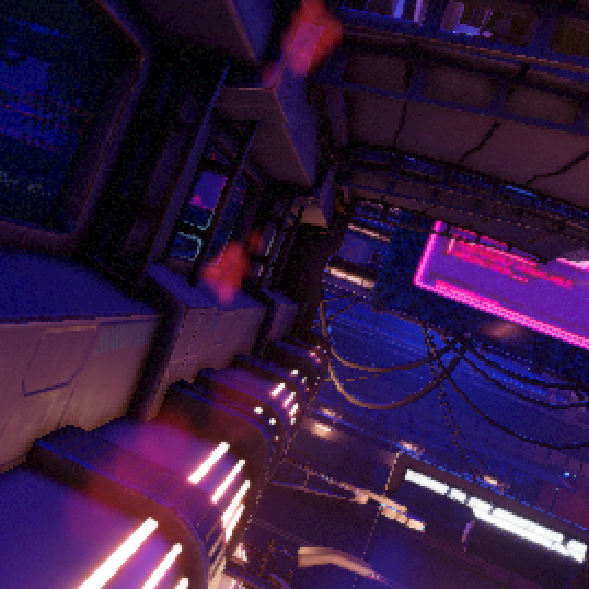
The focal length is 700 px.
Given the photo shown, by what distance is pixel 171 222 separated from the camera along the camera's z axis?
530cm

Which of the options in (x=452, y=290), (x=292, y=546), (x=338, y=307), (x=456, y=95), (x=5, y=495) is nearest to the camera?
(x=5, y=495)

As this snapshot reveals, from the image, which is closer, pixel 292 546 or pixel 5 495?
pixel 5 495

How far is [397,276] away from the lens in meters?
20.4

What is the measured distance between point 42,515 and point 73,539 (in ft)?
0.57

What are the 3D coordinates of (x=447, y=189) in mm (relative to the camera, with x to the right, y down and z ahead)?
(1957, -1408, 9002)

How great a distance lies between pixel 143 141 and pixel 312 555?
1123 centimetres

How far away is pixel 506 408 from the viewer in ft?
148

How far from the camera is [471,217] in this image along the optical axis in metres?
12.6

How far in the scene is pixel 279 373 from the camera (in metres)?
8.12

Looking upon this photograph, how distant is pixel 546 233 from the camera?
37.4ft

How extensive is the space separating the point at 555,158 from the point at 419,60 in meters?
2.50

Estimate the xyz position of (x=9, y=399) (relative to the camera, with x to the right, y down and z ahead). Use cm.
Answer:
(-110, 38, 276)

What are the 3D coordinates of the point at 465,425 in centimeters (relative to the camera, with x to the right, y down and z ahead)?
(971, 708, 4284)

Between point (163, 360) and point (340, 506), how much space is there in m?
37.3

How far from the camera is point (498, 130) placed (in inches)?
273

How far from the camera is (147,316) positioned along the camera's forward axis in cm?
414

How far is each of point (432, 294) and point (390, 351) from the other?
71.4 feet

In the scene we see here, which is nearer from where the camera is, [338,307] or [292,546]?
[292,546]

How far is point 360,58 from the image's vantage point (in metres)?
5.83

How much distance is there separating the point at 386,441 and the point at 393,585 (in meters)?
11.5

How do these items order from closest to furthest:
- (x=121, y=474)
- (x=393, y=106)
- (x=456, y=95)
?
(x=121, y=474), (x=456, y=95), (x=393, y=106)
